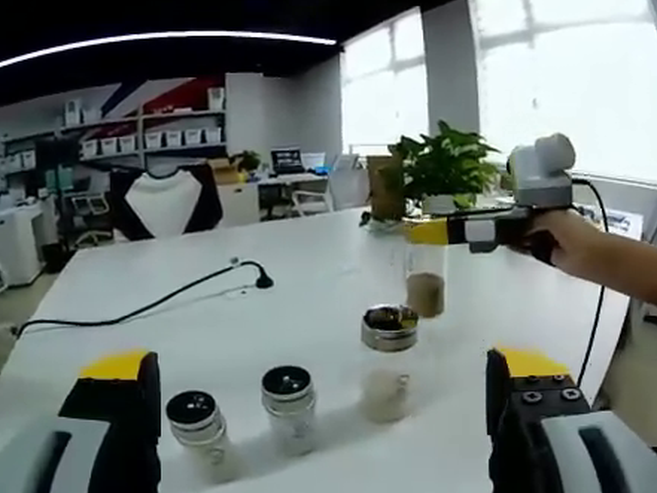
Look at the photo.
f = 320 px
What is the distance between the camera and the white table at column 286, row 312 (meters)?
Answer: ~0.542 m
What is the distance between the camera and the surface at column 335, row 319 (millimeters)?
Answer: ~515 mm
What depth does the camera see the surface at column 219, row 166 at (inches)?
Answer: ~115.4 in
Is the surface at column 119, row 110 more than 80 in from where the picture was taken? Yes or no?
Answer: yes
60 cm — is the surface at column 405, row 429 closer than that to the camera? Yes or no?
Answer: yes
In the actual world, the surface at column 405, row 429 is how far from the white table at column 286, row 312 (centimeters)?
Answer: ~31.4 cm
